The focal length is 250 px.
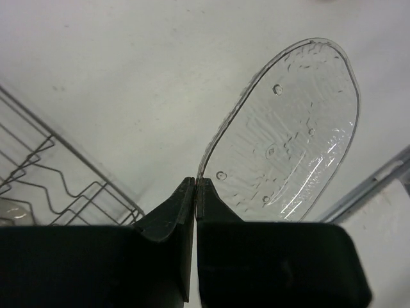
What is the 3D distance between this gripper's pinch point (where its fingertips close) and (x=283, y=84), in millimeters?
84

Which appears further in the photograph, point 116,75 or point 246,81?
point 246,81

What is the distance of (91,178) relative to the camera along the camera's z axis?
41.2 centimetres

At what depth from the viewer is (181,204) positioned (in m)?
0.104

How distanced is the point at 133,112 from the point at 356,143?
17.13 inches

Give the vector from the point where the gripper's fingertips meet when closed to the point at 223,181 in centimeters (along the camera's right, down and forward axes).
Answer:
(1.6, -0.2, 0.7)

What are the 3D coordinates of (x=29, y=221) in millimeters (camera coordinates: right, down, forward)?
(-285, 103, 396)

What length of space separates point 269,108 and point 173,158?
29.4 centimetres

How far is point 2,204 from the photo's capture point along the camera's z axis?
0.388m

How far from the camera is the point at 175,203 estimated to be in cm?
10.3

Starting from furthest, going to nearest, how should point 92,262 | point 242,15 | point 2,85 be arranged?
point 242,15
point 2,85
point 92,262

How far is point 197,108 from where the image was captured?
17.23 inches

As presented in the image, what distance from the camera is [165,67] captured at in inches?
16.67

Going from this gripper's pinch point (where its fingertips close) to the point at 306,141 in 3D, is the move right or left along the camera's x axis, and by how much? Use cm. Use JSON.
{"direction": "right", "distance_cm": 8.0}

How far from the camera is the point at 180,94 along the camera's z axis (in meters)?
0.431

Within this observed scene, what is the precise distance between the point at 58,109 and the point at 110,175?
0.134 meters

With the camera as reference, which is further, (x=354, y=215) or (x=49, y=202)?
(x=354, y=215)

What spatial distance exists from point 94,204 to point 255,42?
39.7cm

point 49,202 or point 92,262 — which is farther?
point 49,202

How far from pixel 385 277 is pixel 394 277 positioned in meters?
0.023

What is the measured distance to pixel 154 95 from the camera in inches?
16.65

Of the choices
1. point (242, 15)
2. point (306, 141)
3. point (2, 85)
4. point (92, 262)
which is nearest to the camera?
point (92, 262)

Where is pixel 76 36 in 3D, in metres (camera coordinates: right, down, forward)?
(-0.208, -0.193, 0.395)

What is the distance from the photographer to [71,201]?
1.335ft

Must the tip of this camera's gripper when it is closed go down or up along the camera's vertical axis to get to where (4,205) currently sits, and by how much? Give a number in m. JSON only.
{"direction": "down", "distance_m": 0.059}

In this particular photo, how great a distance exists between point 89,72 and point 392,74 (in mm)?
579

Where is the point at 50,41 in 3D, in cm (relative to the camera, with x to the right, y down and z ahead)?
(-24.5, -18.2, 38.8)
